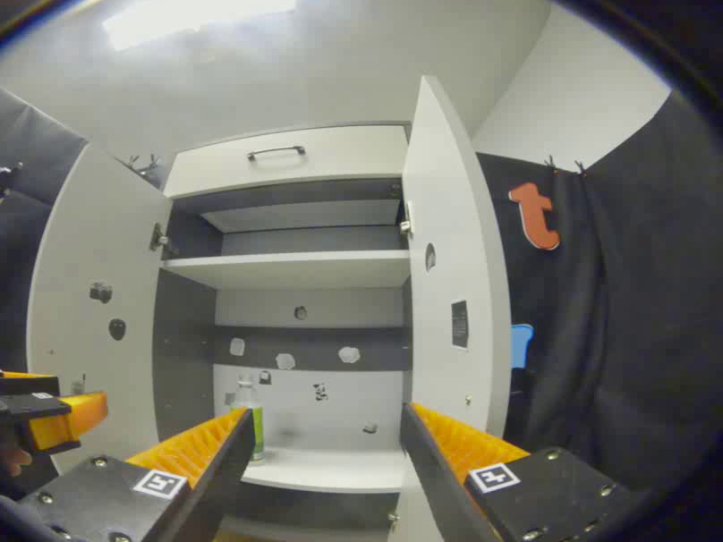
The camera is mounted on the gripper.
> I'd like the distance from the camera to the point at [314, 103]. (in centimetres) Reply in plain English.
The camera's distance to the point at [314, 103] comes out to 180.1 centimetres.
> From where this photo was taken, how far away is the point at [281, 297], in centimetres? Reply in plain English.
The point at [281, 297] lies at roughly 76.2 centimetres from the camera.
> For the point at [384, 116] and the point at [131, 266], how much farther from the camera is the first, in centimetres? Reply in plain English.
The extra depth of the point at [384, 116] over the point at [131, 266] is 165.8 centimetres.
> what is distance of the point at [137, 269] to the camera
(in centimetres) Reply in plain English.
In camera coordinates, the point at [137, 269] has a depth of 39.1 centimetres.
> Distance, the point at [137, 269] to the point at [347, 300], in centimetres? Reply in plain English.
The segment joining the point at [137, 269] and the point at [347, 300] has a length of 51.8 centimetres.
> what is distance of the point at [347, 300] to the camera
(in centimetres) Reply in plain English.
The camera sees the point at [347, 300] at a depth of 75.6 centimetres.
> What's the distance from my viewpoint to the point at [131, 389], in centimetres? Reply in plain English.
The depth of the point at [131, 389] is 33.0 centimetres.
